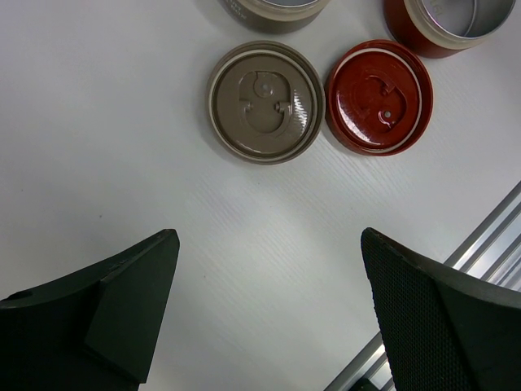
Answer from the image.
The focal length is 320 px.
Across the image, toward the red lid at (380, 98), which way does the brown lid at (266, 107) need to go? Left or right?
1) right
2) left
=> 1
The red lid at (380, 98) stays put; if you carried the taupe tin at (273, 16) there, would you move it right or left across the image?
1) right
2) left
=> 1
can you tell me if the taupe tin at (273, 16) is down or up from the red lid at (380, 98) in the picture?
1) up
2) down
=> 1
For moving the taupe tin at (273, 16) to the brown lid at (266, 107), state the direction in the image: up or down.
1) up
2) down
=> 2
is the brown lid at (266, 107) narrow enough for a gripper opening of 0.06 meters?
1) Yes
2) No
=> 2
